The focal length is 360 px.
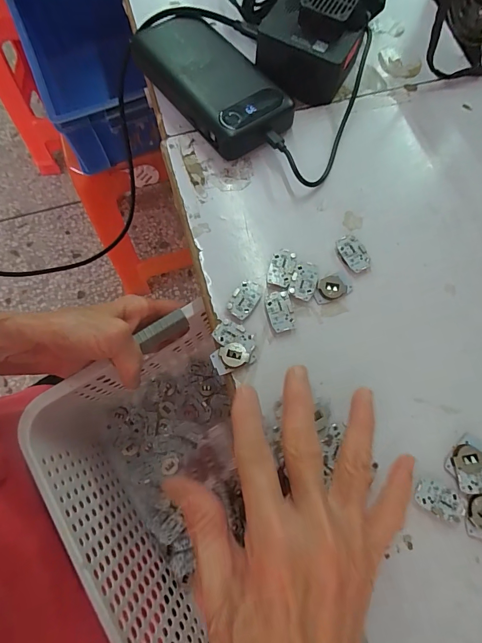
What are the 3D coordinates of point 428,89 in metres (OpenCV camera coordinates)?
(0.169, -0.210, 0.330)

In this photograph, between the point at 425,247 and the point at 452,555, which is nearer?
the point at 452,555

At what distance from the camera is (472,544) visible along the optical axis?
21.8 centimetres

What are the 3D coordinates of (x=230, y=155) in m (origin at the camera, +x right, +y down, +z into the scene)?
(-0.009, -0.134, 0.296)

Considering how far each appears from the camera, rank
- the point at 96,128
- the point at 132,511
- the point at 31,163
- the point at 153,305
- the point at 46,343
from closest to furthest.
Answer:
the point at 46,343 < the point at 153,305 < the point at 132,511 < the point at 96,128 < the point at 31,163

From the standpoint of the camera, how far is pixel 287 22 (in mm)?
302

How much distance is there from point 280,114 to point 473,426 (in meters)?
0.27

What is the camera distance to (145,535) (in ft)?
1.21

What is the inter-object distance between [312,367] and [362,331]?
44 millimetres

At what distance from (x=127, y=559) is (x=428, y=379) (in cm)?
29.6

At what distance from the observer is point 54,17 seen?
734 mm

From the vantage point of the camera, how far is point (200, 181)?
297mm

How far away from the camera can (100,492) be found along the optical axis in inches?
13.57

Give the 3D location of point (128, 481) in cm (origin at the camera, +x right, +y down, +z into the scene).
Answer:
(-12.0, 17.0, 38.7)

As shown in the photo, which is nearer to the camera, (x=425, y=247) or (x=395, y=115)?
(x=425, y=247)

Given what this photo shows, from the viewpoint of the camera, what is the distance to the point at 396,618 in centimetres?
20.7

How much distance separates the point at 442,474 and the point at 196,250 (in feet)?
0.73

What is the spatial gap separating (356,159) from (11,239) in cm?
124.6

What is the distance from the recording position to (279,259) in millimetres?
269

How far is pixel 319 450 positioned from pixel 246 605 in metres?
0.07

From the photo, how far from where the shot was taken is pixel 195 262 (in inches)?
10.86

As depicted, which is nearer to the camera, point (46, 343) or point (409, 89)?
point (46, 343)

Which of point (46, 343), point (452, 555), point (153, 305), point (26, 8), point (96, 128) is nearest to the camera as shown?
point (452, 555)
